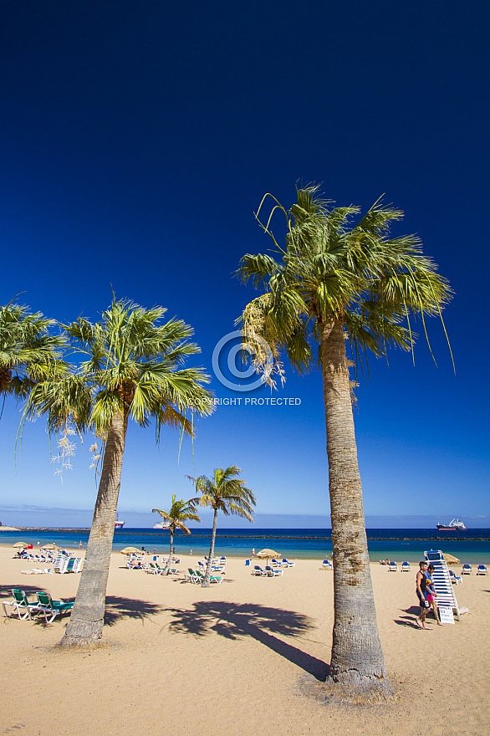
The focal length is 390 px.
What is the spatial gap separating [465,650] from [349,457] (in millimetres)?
5363

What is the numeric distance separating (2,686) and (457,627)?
9.93m

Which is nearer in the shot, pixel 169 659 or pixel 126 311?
pixel 169 659

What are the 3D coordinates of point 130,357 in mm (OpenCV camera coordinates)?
(-2489, -226, 8516)

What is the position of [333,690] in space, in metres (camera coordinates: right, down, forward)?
(1.19, 4.35, 5.31)

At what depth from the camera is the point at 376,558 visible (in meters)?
42.3

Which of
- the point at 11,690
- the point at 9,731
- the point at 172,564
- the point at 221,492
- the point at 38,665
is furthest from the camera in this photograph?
the point at 172,564

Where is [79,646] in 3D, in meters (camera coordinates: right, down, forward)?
(-3.03, 5.12, 7.22)

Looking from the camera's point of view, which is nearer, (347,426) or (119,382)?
(347,426)

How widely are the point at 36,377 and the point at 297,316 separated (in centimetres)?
656

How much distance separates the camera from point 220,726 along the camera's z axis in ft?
14.9

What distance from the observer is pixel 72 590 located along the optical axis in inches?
591

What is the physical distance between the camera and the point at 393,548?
206 feet

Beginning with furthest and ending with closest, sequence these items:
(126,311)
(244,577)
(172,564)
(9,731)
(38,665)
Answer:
(172,564) → (244,577) → (126,311) → (38,665) → (9,731)

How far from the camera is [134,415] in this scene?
7.30 meters

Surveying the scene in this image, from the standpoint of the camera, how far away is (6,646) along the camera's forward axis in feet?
24.4

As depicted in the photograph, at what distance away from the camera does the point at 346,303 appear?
6883 millimetres

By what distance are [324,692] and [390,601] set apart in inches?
398

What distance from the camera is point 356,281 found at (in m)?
6.79

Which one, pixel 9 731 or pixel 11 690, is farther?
pixel 11 690

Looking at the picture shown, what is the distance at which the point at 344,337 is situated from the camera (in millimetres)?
6930

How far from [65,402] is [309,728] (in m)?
6.48

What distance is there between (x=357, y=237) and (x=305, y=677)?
700 centimetres
